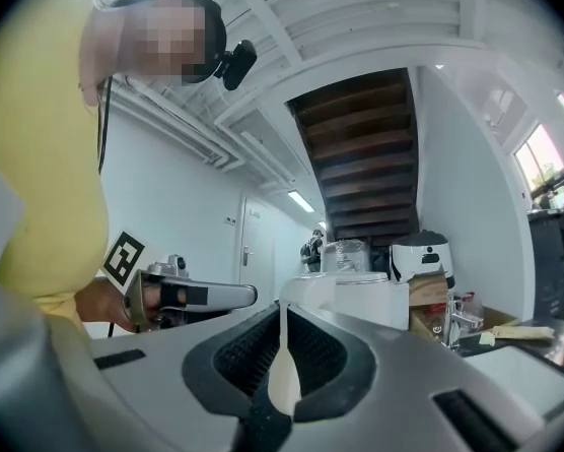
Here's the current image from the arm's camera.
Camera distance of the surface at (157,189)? ~150.6 cm.
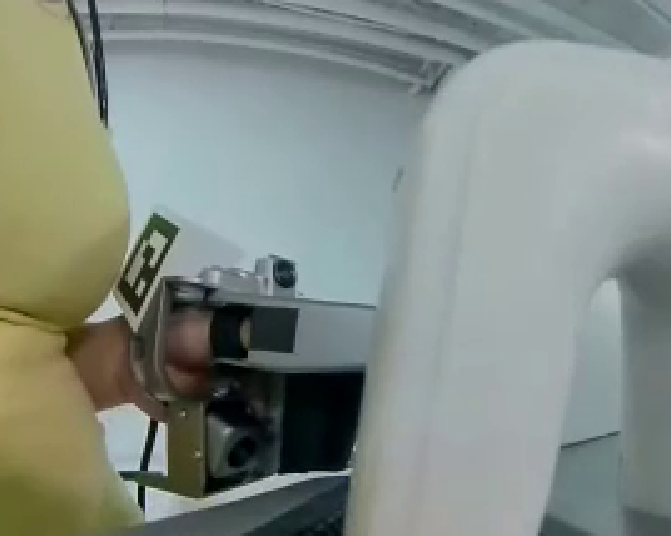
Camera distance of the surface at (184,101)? ~207.4 cm.
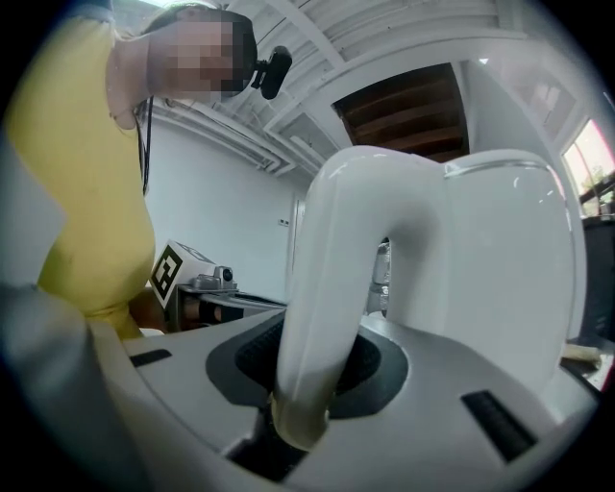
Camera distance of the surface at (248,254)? ~193.8 cm.
